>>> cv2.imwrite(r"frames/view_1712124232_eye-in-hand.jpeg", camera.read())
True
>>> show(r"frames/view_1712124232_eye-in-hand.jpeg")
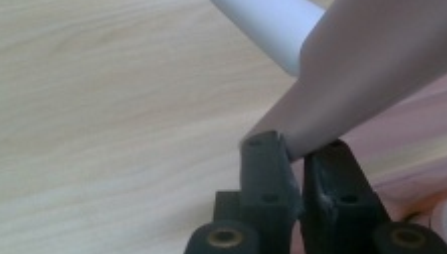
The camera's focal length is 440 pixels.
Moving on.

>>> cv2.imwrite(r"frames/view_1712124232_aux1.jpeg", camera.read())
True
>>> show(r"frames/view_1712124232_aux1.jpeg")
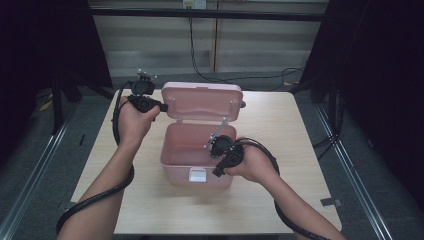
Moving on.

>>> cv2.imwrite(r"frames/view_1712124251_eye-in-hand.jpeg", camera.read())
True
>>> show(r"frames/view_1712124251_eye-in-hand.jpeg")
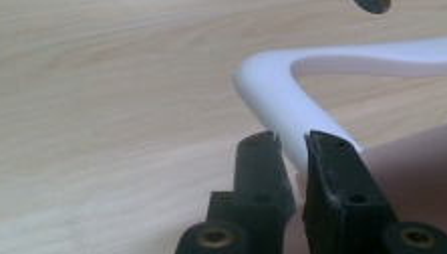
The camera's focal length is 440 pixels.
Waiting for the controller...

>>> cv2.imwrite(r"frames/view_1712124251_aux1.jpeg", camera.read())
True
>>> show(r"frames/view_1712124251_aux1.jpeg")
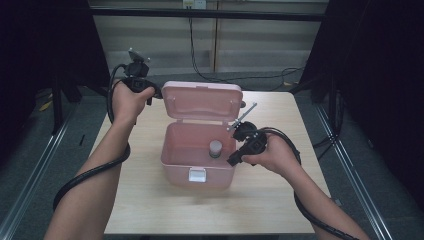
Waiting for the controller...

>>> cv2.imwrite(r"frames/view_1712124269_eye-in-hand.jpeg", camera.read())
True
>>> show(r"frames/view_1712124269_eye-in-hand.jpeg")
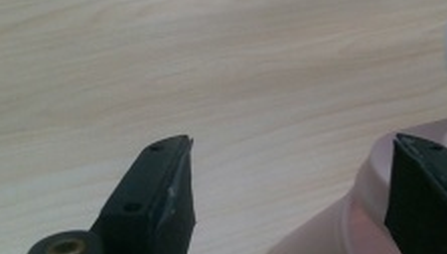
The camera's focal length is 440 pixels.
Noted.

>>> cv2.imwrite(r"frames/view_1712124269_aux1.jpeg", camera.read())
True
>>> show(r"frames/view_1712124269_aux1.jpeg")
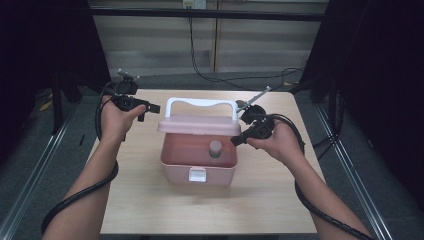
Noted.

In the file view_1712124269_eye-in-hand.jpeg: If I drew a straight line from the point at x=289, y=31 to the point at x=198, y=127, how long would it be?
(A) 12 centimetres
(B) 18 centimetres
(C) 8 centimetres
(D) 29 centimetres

(A)

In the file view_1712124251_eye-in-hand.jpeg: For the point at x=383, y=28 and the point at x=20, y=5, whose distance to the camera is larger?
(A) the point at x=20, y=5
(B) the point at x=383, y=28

(B)

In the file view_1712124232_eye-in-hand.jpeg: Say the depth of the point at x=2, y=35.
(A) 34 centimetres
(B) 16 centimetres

(A)

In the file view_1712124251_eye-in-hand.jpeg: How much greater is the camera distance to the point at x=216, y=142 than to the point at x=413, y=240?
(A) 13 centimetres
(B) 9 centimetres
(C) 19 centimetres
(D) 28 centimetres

(D)

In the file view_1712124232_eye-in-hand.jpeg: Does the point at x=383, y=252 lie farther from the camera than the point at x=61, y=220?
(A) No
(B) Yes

(A)

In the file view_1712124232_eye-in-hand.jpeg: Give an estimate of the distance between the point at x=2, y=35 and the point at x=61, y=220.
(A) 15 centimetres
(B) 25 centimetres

(A)

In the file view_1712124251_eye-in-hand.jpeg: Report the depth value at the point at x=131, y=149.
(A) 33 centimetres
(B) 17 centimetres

(A)

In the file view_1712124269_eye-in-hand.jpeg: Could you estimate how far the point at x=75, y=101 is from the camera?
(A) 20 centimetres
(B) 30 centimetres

(B)

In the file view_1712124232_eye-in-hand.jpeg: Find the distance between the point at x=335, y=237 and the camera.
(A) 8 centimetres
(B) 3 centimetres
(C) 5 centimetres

(A)

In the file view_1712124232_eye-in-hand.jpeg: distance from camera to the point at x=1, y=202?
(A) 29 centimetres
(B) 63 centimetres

(A)

